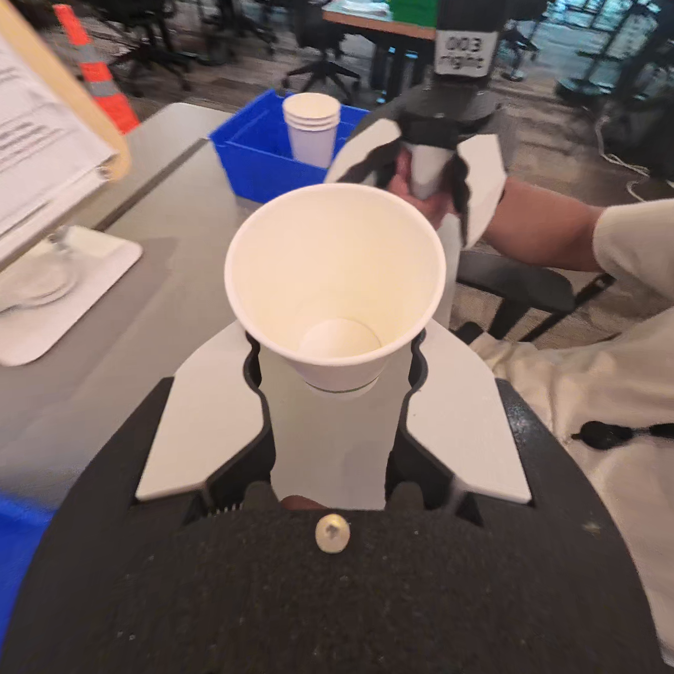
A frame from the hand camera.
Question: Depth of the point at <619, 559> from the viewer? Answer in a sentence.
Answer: Seen from the camera, the point at <619, 559> lies at a depth of 0.049 m.

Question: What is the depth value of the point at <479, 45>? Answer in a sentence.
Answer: The camera sees the point at <479, 45> at a depth of 0.193 m.

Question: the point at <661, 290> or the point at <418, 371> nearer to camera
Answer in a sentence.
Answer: Between the point at <661, 290> and the point at <418, 371>, the lens is nearest to the point at <418, 371>.

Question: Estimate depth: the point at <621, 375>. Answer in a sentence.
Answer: The depth of the point at <621, 375> is 0.347 m.

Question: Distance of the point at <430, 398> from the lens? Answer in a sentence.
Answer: Relative to the camera, the point at <430, 398> sits at a depth of 0.081 m.

